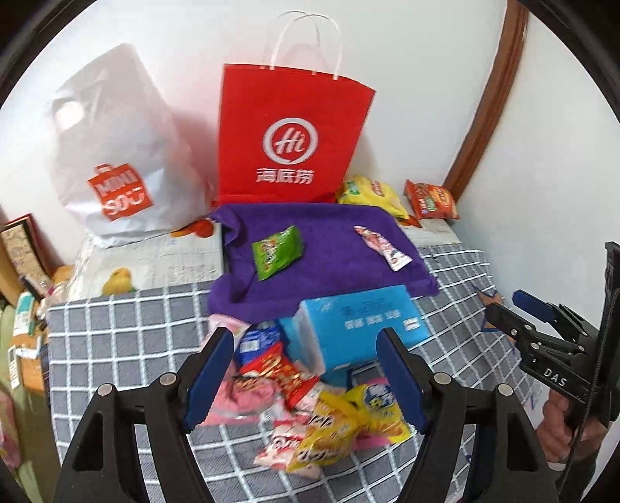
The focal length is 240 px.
<question>how much farther is point (477, 174) compared to the pink bar at pixel (382, 248)
(Unit: cm)</question>
<answer>That's about 14.5 cm.</answer>
<question>How far is the green packet at pixel (277, 252) to point (477, 174), in cm?</question>
<answer>Best guess: 67.4 cm.</answer>
<question>Which one is closer up, the green packet at pixel (277, 252) or point (450, 305)?</question>
<answer>The nearer one is the green packet at pixel (277, 252).</answer>
<question>Is the purple towel at pixel (329, 271) more distant from the camera than 70 cm? (yes/no)</question>
<answer>no</answer>
<question>depth check: point (355, 416) vs point (227, 191), which is farther</question>
<answer>Point (227, 191), it's more distant.</answer>
<question>How far away does point (384, 430) sit from the point where this was shot, in cm?</question>
<answer>About 19.1 cm.</answer>
<question>dist the purple towel at pixel (329, 271) to point (450, 305), in cm?</question>
<answer>Just about 24.2 cm.</answer>
<question>Of point (415, 243) and point (233, 279), which one is farther from the camera?</question>
<answer>Looks like point (415, 243).</answer>
